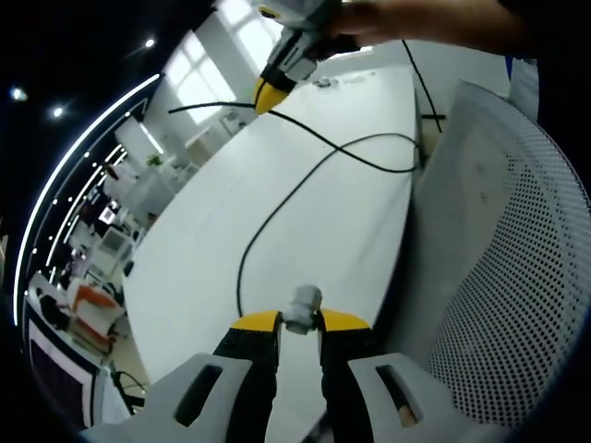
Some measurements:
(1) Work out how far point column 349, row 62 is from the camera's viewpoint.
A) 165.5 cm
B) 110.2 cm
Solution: A)
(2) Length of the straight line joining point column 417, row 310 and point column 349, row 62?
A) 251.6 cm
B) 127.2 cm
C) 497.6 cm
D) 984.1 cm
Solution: A)
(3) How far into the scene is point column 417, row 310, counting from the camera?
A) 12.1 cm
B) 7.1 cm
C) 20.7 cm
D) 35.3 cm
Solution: C)
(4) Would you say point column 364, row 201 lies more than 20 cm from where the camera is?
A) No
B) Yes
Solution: B)
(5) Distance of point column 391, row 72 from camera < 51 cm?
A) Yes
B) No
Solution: B)
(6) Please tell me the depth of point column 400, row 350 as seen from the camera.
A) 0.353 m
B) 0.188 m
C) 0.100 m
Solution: B)
